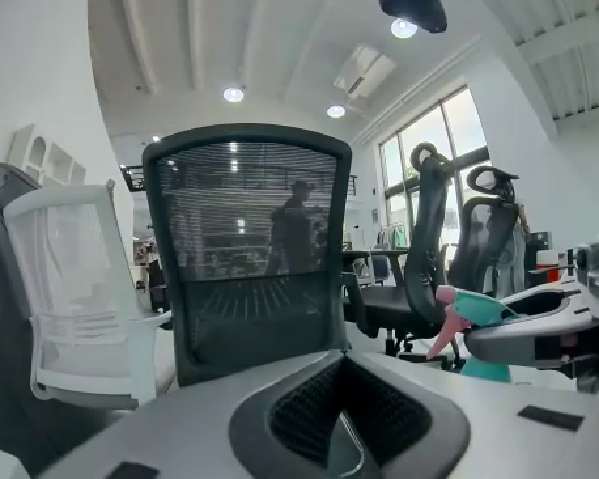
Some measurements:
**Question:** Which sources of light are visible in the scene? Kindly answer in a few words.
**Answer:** Ceiling lamps and large windows.

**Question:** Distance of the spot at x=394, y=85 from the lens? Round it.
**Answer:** 3.7 m

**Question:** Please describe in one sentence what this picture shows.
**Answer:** The picture shows a wide-angle view of a bright room with several black office chairs, a white chair on the left, and a teal and pink spray bottle on the right, with parts of a gripper in the foreground.

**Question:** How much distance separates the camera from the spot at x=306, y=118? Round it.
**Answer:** 5.5 m

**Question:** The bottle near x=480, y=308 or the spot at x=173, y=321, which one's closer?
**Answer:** the bottle near x=480, y=308

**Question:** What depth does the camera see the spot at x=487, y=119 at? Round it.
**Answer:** 2.2 m

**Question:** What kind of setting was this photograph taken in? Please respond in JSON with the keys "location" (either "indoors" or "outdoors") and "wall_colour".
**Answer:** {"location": "indoors", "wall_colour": "white"}

